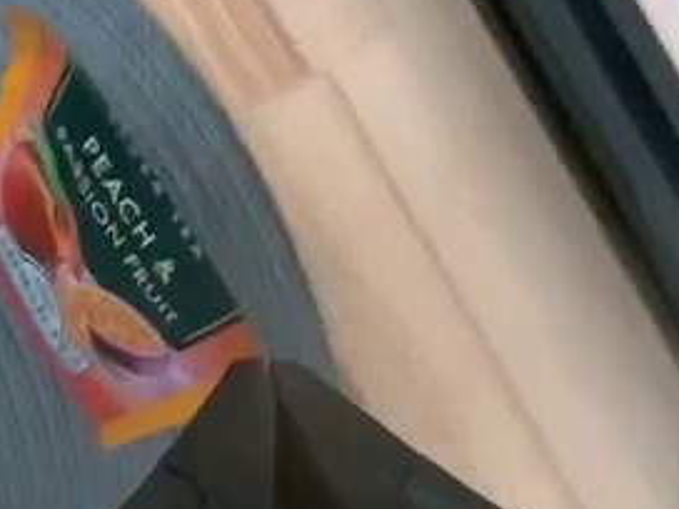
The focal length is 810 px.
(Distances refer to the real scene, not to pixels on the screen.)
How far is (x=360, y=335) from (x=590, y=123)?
0.062 metres

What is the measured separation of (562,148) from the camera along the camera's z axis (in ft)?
0.602

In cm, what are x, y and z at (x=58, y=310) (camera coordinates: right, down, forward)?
(-5.9, 1.2, 16.3)

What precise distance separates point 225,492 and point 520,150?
131 millimetres

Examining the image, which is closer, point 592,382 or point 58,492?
point 58,492

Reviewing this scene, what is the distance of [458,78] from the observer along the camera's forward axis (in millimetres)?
181

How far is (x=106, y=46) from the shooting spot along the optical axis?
167 millimetres

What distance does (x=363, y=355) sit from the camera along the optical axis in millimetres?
176

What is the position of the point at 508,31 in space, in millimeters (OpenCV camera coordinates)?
(34, -47, 180)

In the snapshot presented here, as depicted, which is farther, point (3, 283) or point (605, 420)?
point (605, 420)

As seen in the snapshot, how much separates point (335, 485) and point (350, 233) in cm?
10.7

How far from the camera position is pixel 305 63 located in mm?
177

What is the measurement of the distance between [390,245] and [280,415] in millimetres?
93

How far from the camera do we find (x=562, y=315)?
0.183 m

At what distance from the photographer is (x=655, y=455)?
185 millimetres

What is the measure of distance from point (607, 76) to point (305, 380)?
0.101m

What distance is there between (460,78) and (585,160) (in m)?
0.032

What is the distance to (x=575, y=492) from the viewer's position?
0.182m

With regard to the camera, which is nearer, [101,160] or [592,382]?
[101,160]

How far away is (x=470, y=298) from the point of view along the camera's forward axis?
0.180 metres

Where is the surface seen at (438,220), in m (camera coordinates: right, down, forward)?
(0.020, -0.007, 0.180)
